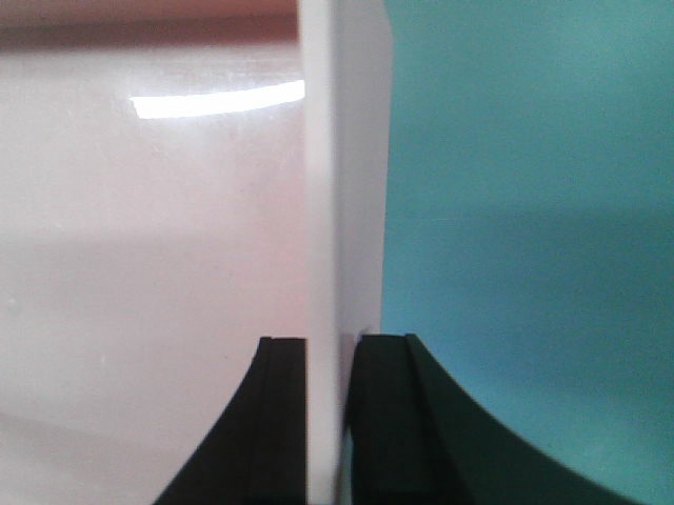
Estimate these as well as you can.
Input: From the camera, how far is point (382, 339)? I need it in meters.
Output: 0.107
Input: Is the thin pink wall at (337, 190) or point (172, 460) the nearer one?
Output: thin pink wall at (337, 190)
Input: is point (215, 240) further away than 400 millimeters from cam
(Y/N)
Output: N
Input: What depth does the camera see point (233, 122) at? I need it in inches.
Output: 7.4
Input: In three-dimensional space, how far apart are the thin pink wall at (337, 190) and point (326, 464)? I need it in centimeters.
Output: 4.3
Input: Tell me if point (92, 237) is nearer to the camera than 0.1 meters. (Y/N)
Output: N
